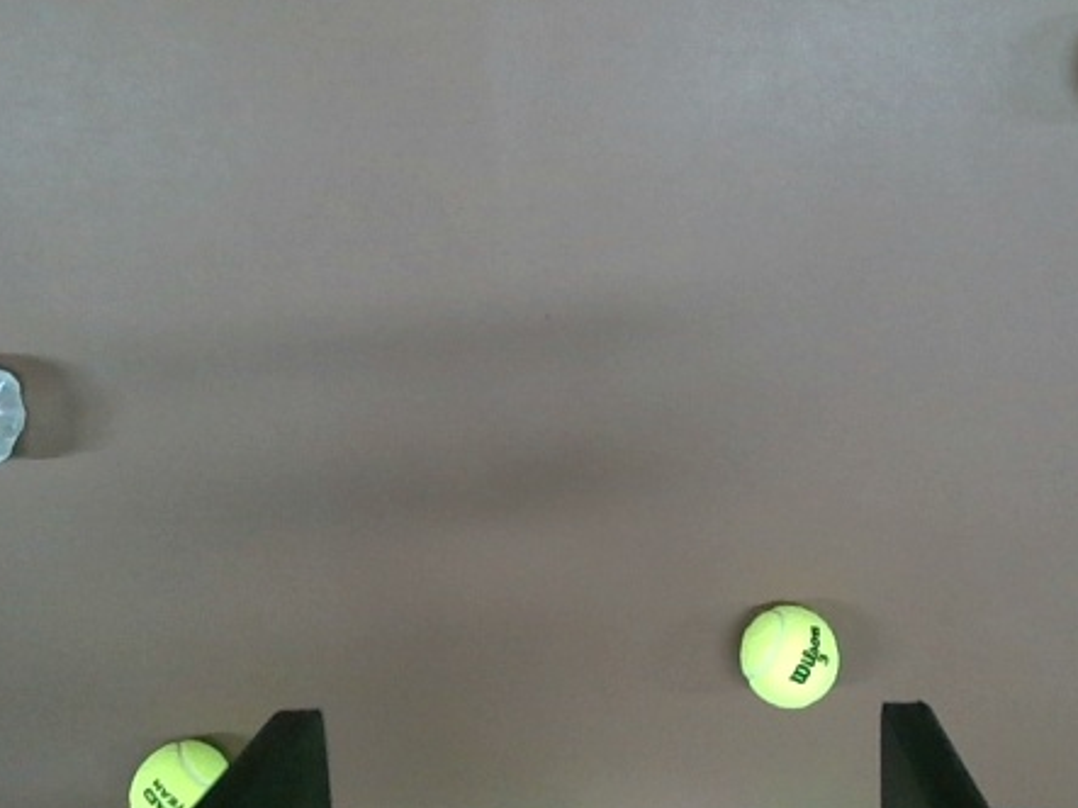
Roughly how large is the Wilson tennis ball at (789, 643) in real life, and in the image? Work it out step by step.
Physical size ≈ 6.8 cm
Edge pixels: (789, 604), (789, 707)
Apparent size = 707 - 604 = 103 px
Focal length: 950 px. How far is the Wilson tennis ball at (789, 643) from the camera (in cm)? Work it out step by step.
Depth = focal length * physical size / apparent size = 950 * 6.8 / 103 = 62.7 cm
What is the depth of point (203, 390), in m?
0.664
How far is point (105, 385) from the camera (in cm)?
66.6
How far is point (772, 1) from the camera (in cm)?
59.0
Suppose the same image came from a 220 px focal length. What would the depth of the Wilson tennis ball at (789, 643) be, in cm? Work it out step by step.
Depth = focal length * physical size / apparent size = 220 * 6.8 / 103 = 14.5 cm
